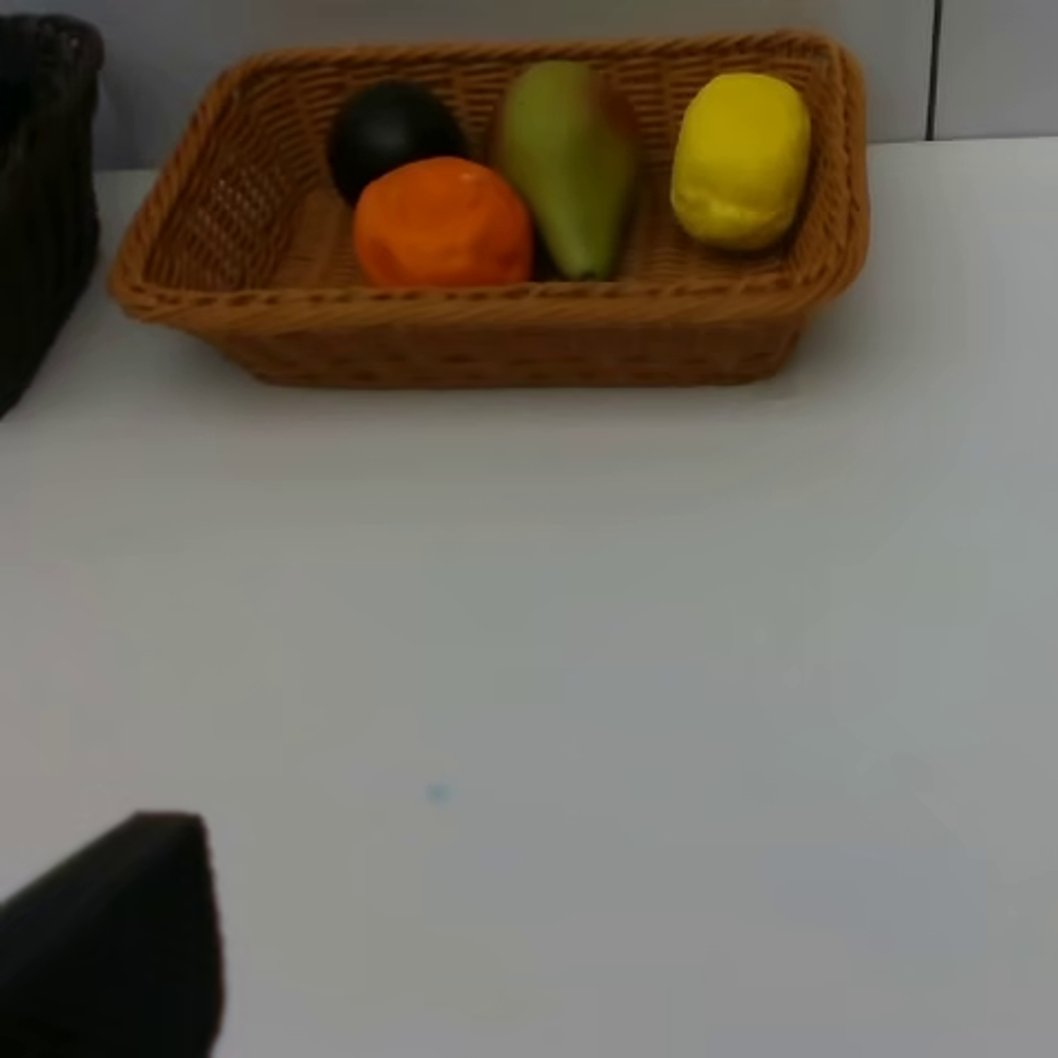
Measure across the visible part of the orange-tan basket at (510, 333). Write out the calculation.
Actual size: about 29.3 cm
Opposite edges: (129, 231), (869, 204)
Size in the image = sqrt((869 - 129)^2 + (231 - 204)^2) = 740 px
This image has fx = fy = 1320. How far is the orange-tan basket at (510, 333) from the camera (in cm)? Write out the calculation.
Depth = focal length * actual size / size in the image = 1320 * 29.3 / 740 = 52.3 cm
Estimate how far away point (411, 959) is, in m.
0.395
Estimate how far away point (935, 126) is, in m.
0.658
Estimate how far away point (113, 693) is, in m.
0.469
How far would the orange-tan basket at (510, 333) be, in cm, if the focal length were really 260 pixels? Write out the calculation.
Depth = focal length * actual size / size in the image = 260 * 29.3 / 740 = 10.3 cm
